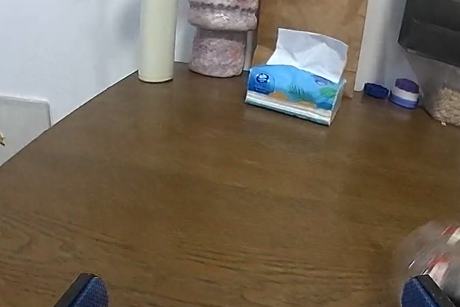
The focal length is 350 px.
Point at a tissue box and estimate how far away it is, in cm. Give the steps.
Position in the image: (285, 89)
Opposite edges: (249, 80), (339, 103)
Size in the image = sqrt((339 - 249)^2 + (103 - 80)^2) = 93 px
Actual size: about 13.8 cm
Depth = focal length * actual size / size in the image = 350 * 13.8 / 93 = 51.9 cm
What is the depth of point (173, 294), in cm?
21.8
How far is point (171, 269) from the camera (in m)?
0.237
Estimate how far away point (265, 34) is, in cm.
64.5
